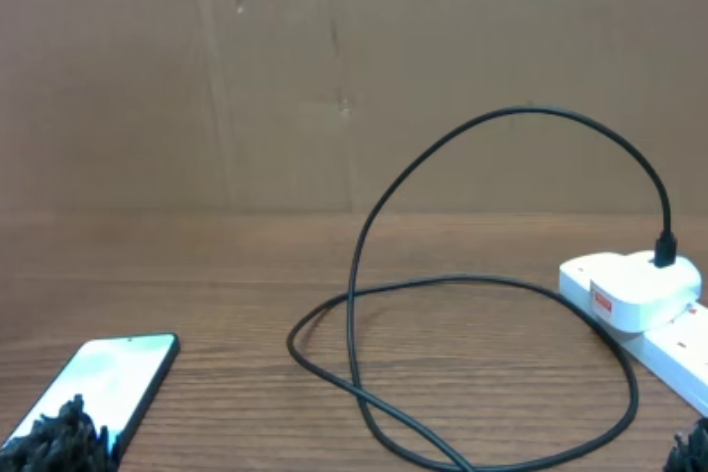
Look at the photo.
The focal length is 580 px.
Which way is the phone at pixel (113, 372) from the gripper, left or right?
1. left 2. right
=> 1. left
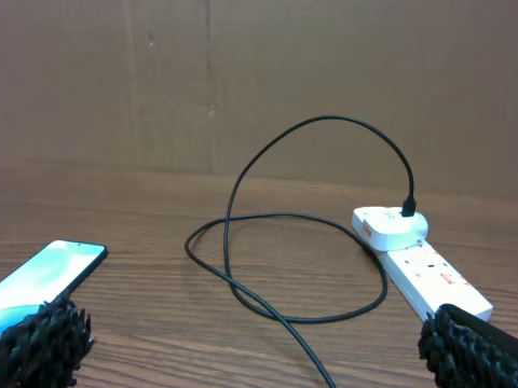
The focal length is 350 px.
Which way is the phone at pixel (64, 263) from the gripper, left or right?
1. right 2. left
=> 2. left
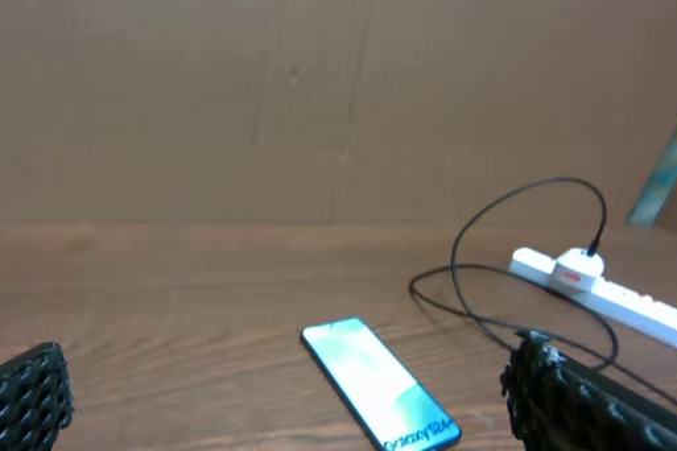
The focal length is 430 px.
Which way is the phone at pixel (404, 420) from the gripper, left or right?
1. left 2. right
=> 2. right
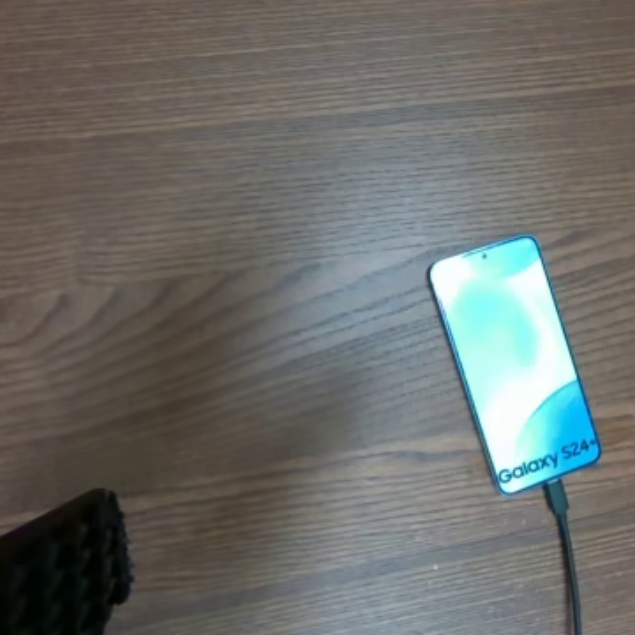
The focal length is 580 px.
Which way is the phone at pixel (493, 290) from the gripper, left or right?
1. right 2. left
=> 1. right
